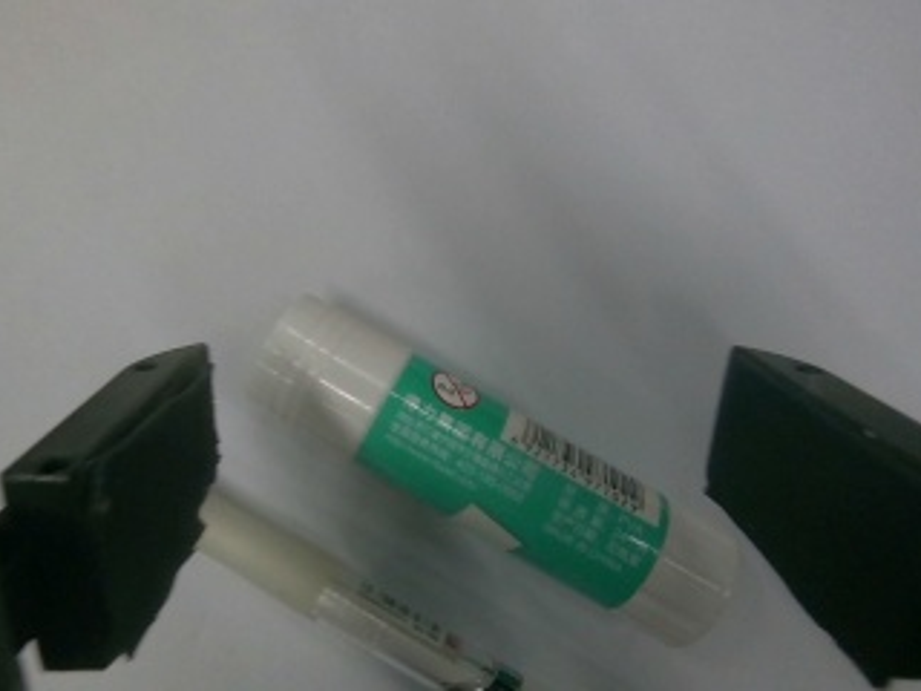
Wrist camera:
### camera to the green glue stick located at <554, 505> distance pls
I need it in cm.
11.3 centimeters or so.

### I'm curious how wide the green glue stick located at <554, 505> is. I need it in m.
About 0.022 meters across.

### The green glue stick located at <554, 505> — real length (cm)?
Approximately 9.6 centimeters.

